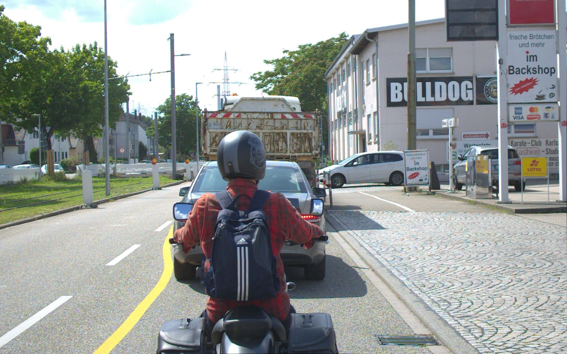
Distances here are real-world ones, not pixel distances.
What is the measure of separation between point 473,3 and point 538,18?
5.50 ft

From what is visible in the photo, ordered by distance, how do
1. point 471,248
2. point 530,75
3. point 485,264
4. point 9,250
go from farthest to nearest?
point 530,75 > point 9,250 > point 471,248 > point 485,264

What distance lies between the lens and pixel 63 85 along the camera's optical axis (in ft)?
236

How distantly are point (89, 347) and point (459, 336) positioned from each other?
10.2ft

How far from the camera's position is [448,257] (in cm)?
1469

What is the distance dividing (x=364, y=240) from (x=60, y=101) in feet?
196

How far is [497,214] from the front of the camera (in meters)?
23.3

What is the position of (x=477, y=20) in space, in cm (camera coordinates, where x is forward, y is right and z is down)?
(2540, 493, -383)

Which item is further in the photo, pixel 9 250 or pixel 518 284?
pixel 9 250

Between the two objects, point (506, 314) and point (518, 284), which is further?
point (518, 284)

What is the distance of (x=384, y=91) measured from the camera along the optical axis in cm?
5147

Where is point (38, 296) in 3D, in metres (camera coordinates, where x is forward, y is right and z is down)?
(11.18, -2.69, 1.35)

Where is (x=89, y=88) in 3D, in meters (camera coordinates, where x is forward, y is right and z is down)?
(74.02, -14.03, -6.15)

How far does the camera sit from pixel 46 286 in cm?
1202

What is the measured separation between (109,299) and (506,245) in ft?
23.9

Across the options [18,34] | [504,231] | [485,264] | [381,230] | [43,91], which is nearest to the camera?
[485,264]

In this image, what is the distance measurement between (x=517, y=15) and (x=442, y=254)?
40.2 ft

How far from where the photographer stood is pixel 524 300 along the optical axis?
10.2 m

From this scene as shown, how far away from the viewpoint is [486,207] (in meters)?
25.5

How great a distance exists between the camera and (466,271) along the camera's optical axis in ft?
42.2

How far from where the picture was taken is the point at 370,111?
195 ft

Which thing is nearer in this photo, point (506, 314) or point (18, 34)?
point (506, 314)

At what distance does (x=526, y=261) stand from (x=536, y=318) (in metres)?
4.57
